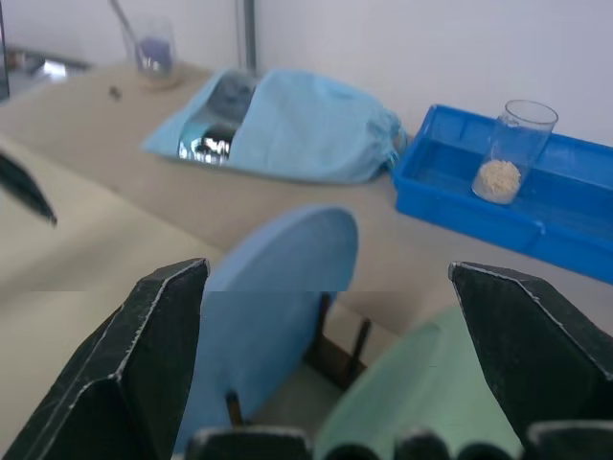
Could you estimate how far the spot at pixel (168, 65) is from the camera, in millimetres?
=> 747 millimetres.
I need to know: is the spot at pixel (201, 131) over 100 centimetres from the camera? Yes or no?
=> No.
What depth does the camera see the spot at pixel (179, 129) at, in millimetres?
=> 566 millimetres.
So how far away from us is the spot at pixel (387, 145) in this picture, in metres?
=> 0.563 metres.
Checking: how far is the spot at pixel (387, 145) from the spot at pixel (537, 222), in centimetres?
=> 22.9 centimetres.
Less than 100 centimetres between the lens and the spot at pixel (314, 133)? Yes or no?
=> Yes.
